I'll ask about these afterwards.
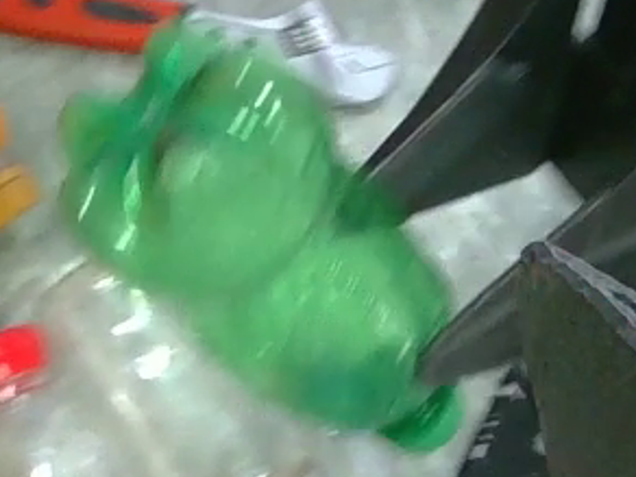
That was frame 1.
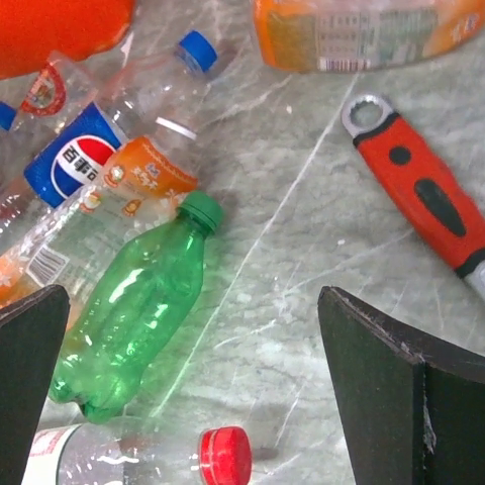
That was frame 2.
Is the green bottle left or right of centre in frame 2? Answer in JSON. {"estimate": "left"}
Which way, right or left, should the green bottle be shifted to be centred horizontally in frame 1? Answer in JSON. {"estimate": "right"}
